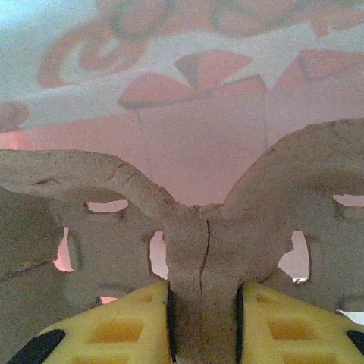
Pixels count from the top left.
> Tell me which of the spot at 109,190 and the pulp cup carrier @ 326,167 is more distant from the lens.
the spot at 109,190
> What's the depth of the spot at 89,148 in this frame in metres? Round it.
roughly 0.17 meters
> From this vantage point, how far off is the spot at 320,244 in metres? Round it.
roughly 0.11 meters
> Camera distance of the spot at 291,20 in metres? Round it.
roughly 0.13 meters
> Which sits closer to the camera, the spot at 283,52 or the spot at 61,167, in this frame?
the spot at 61,167
> The pulp cup carrier @ 326,167 is how far from the spot at 61,167 in metres? Round it.
roughly 0.07 meters
> Depth to the spot at 87,298, please. Give it in metres. Round it.
roughly 0.13 meters
